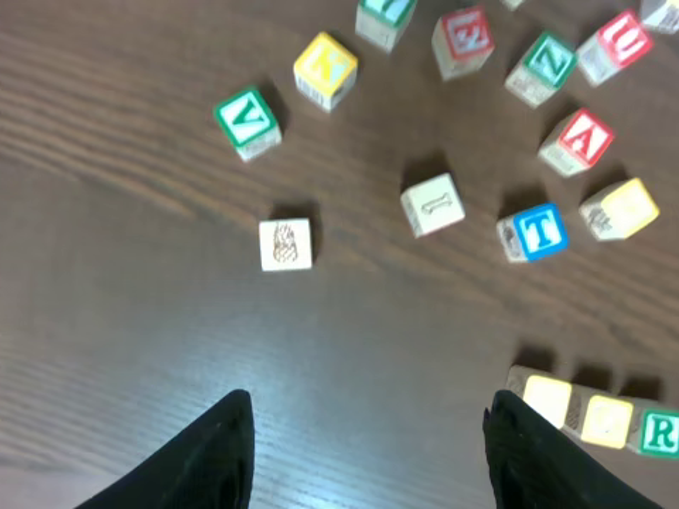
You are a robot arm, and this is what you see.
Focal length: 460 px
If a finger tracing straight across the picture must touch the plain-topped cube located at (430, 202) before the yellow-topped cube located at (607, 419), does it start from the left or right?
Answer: left
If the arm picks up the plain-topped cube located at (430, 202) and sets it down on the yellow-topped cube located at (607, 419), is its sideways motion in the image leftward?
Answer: no
